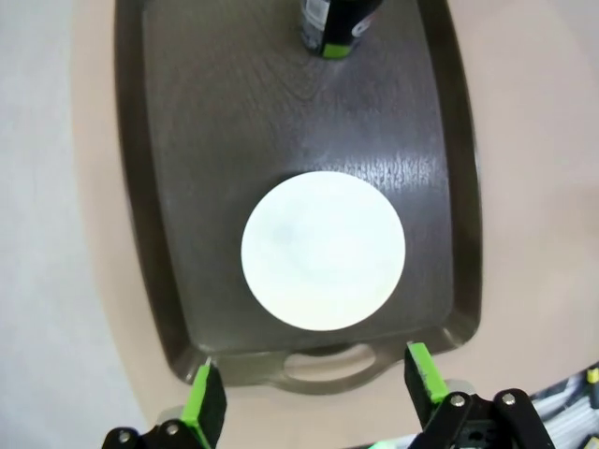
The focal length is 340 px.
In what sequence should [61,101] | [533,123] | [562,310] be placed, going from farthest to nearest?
[562,310] > [533,123] > [61,101]

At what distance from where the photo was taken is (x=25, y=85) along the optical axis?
22.9cm

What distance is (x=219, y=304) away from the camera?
29.3 centimetres

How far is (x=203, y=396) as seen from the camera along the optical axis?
0.382 feet

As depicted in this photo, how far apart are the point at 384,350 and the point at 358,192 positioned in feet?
0.582

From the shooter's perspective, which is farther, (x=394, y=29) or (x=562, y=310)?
(x=562, y=310)

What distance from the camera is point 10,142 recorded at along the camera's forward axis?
0.239 metres

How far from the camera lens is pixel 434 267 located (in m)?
0.306

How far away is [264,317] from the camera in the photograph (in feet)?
0.988

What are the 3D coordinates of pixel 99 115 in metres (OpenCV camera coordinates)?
(-0.162, -0.098, 0.242)

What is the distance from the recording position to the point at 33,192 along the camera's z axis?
0.255 m

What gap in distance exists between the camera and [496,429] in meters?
0.086

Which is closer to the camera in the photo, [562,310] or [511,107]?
[511,107]

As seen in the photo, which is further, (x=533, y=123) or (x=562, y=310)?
(x=562, y=310)

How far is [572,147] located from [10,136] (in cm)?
63.2

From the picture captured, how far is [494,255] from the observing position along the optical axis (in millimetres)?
328

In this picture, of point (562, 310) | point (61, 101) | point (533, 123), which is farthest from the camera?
point (562, 310)

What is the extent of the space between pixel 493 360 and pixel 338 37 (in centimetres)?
41.4

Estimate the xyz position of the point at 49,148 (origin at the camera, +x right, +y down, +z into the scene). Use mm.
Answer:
(-222, -76, 248)

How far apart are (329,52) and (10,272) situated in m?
0.373

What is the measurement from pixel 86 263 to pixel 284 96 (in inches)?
9.13

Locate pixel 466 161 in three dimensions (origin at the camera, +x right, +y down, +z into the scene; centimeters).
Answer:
(15.5, -6.3, 27.1)

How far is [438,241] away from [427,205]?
0.037 m
